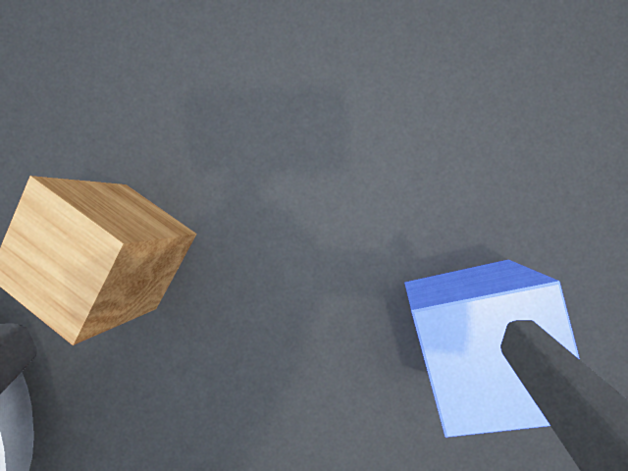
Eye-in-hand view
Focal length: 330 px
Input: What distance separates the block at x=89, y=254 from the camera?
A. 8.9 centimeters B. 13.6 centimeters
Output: B
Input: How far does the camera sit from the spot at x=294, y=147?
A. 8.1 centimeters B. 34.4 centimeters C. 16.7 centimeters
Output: C
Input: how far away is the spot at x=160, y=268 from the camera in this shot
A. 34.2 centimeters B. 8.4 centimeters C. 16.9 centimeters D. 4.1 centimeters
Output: C
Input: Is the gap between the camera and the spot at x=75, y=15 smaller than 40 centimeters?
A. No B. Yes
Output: B
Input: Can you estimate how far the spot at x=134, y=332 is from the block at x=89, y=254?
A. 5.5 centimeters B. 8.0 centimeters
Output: B
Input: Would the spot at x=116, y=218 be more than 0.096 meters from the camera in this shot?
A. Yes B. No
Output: A
